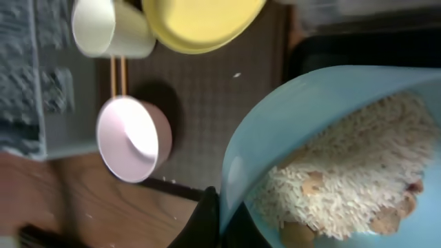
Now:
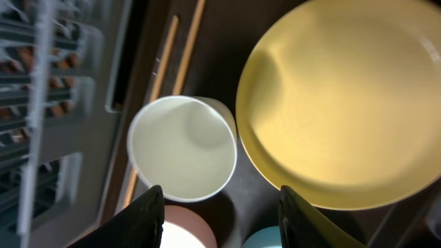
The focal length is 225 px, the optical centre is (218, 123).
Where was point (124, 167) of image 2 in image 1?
[108, 90]
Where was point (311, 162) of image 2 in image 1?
[206, 27]
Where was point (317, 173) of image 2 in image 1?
[212, 33]
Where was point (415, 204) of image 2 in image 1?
[288, 20]
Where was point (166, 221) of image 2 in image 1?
[121, 100]
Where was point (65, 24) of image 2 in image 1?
out of view
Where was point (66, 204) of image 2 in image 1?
[68, 108]
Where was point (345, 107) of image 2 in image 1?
out of view
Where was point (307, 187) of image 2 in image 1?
[208, 45]
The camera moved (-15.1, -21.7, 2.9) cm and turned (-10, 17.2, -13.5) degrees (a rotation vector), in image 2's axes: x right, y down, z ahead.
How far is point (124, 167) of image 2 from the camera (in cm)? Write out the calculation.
Same point in image 1: (108, 90)
Lens distortion: small
With the camera's turn undone = (108, 90) rotated by (10, -17.2, 13.5) degrees = (17, -7)
Disparity in y = -7 - 167 = -174 px
Pixels from centre = -7 - 123 = -130 px
Depth = (focal length · move down - pixels from centre · move ahead) / disparity = (225 · (-21.7) - (-130) · 2.9) / (-174) = (-4882.5 - (-377)) / (-174) = -4505.5 / (-174) = 25.9 cm
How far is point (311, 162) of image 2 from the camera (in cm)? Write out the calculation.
Same point in image 1: (206, 27)
Lens distortion: small
With the camera's turn undone = (206, 27) rotated by (10, -17.2, 13.5) degrees = (163, -39)
Disparity in y = -39 - 162 = -201 px
Pixels from centre = -39 - 123 = -162 px
Depth = (focal length · move down - pixels from centre · move ahead) / disparity = (225 · (-21.7) - (-162) · 2.9) / (-201) = (-4882.5 - (-469.8)) / (-201) = -4412.7 / (-201) = 22.0 cm
